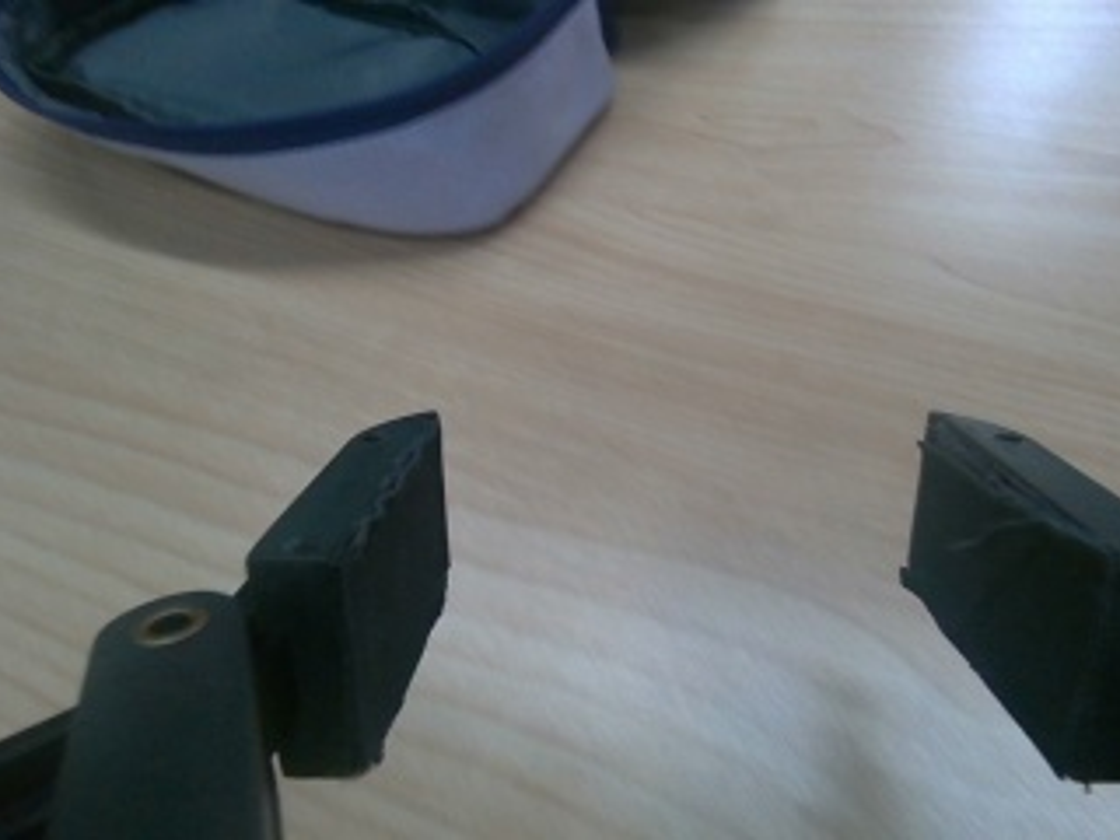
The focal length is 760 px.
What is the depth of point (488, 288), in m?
0.204
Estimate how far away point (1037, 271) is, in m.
0.187
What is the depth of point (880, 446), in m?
0.163
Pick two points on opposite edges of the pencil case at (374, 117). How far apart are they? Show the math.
Real size ≈ 16.6 cm
Opposite edges: (43, 117), (596, 117)
Size in pixels = 596 - 43 = 553 px
